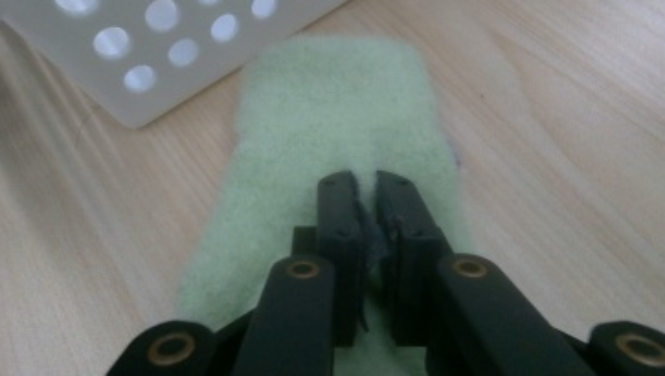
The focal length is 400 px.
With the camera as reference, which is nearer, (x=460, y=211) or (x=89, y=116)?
(x=460, y=211)

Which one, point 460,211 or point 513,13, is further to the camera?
point 513,13

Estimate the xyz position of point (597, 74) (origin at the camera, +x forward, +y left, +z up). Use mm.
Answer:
(136, -91, 39)

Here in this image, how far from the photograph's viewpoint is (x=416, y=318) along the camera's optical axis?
0.08 metres

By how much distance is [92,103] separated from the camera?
14.1 cm

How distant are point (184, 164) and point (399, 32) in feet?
0.30

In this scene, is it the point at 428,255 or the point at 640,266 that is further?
the point at 640,266

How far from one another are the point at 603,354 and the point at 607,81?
4.51 inches

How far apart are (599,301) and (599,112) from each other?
61mm

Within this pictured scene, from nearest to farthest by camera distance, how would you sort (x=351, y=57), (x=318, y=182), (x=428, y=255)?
(x=428, y=255)
(x=318, y=182)
(x=351, y=57)

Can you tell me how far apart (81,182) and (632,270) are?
16.8 centimetres

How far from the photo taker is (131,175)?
0.425ft

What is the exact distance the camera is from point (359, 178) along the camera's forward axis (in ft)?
0.33

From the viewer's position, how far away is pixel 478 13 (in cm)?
14.8

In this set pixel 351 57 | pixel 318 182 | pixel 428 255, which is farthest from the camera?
pixel 351 57

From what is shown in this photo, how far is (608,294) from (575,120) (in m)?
0.06

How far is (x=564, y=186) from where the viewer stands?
0.12 metres

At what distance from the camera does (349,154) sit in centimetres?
10.6

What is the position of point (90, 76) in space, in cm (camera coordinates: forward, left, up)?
(10.4, 6.5, 3.0)

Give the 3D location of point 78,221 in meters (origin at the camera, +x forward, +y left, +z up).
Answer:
(0.124, 0.081, -0.010)

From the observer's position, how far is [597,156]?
0.411ft

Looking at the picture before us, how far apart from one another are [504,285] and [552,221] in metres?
0.06

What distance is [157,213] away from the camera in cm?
12.4
